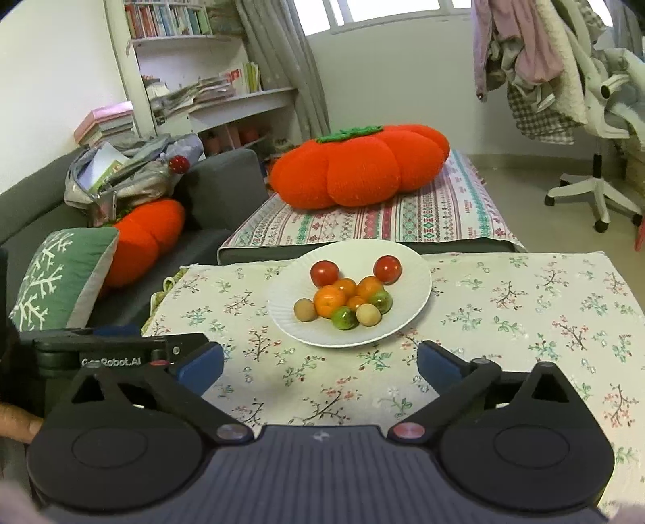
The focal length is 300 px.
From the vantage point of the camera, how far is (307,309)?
0.37m

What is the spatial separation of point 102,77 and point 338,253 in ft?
4.87

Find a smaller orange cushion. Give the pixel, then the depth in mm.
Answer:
[147, 238], 533 mm

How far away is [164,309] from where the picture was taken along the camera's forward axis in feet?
1.57

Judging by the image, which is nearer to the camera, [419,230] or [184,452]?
[184,452]

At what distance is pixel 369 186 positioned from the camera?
463 mm

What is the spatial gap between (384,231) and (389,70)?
66.12 inches

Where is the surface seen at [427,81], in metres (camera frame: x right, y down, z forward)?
(0.675, -1.207, 1.518)

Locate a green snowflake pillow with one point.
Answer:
(61, 278)

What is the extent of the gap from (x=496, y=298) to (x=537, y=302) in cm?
6.0

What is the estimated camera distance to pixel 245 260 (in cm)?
56.7

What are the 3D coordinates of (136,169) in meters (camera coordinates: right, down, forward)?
(-0.465, -0.264, 0.624)

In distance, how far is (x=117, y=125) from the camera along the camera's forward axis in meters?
0.88

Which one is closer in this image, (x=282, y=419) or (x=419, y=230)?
(x=282, y=419)

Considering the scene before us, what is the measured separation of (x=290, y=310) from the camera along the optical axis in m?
0.39

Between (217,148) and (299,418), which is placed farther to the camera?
(217,148)

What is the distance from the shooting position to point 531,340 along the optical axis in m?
0.28

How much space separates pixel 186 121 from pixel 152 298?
956mm

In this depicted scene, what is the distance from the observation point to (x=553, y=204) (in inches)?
43.49
